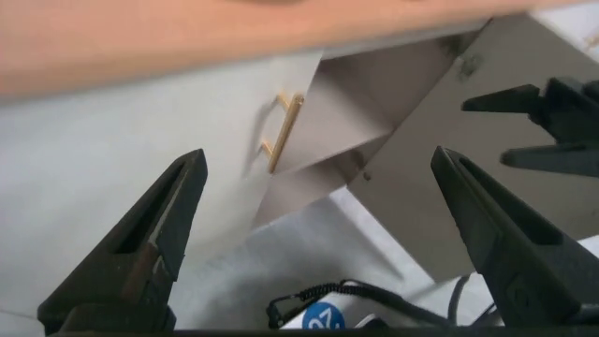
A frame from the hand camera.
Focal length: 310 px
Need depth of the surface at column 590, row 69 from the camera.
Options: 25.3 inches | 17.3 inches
17.3 inches
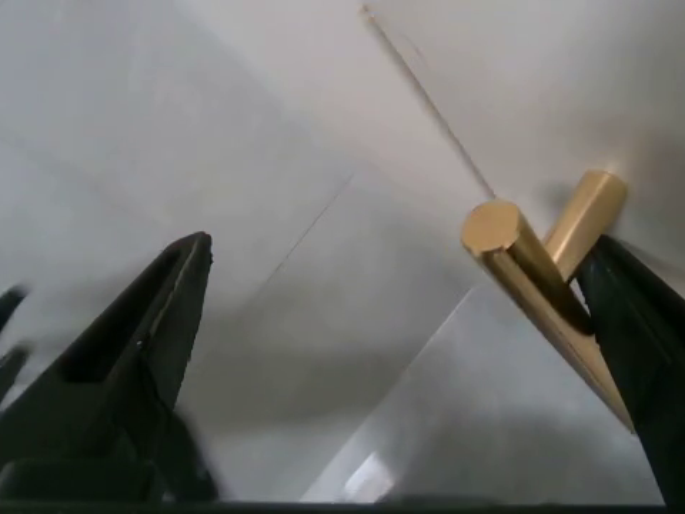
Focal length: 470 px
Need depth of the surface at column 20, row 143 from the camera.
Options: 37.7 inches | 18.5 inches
18.5 inches
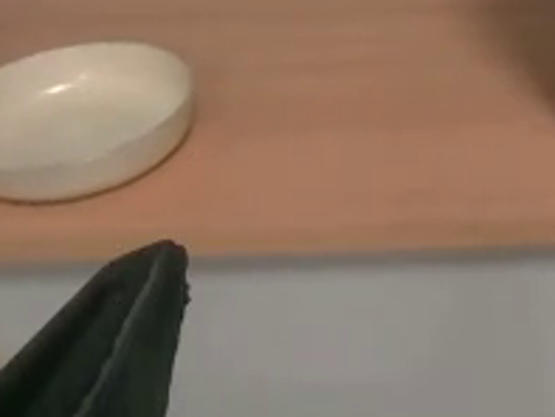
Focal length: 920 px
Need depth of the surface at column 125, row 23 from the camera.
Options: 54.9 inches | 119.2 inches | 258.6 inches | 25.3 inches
25.3 inches
